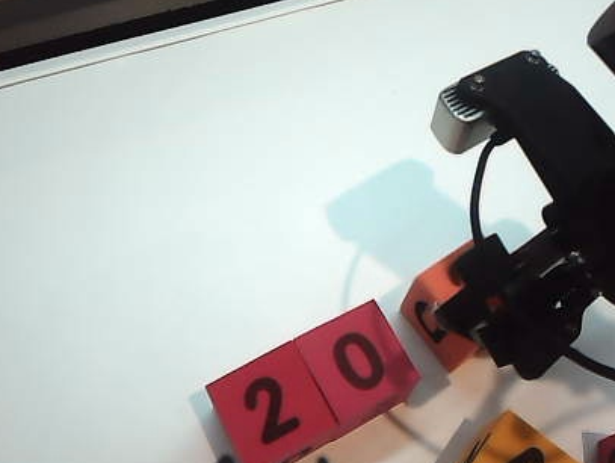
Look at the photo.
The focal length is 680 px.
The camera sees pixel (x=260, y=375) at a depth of 359mm.
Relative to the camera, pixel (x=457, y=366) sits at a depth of 405mm.
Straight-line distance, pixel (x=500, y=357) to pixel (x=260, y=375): 123mm.
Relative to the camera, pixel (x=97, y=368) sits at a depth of 409mm.
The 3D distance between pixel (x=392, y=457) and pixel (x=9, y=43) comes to 394mm.
